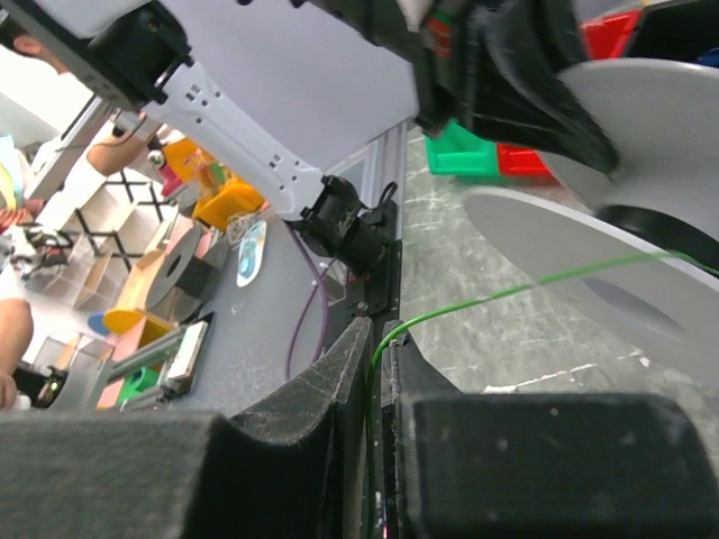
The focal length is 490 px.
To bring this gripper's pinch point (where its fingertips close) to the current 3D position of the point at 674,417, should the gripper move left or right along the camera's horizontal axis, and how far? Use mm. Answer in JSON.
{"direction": "right", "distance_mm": 16}

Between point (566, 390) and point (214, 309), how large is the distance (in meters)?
0.716

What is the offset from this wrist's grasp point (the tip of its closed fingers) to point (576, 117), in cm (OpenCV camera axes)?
(9.4, -8.9, 6.8)

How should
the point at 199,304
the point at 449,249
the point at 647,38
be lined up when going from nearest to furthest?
the point at 647,38
the point at 449,249
the point at 199,304

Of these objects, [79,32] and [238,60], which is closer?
[79,32]

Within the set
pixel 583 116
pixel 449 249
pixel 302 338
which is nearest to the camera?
pixel 583 116

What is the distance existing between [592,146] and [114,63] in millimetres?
402

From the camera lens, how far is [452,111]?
25.1 cm

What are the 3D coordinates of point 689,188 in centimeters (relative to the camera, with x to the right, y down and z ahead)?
(14.5, -3.6, 20.2)

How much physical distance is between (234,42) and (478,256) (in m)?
0.516

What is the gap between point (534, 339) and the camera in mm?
454

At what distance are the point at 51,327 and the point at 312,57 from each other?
235.6 cm

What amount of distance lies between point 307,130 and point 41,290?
224.7cm

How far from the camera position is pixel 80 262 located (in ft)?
8.811

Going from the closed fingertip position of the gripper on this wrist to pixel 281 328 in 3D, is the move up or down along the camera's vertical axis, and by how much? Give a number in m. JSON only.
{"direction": "down", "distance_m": 0.073}

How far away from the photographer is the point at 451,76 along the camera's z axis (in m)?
0.206

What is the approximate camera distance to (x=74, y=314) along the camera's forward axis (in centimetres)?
262.7

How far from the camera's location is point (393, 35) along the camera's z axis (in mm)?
222

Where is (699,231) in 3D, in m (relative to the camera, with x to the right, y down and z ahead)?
(0.145, -0.016, 0.195)

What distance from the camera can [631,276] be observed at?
190 mm

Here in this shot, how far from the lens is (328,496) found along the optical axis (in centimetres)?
6.3

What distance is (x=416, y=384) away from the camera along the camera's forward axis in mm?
89

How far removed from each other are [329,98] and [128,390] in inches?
27.42

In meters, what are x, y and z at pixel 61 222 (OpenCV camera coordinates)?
(-1.579, -0.248, 2.707)

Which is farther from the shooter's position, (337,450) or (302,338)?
(302,338)

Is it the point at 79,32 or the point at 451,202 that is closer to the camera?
the point at 79,32

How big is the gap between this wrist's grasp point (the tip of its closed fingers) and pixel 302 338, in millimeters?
573
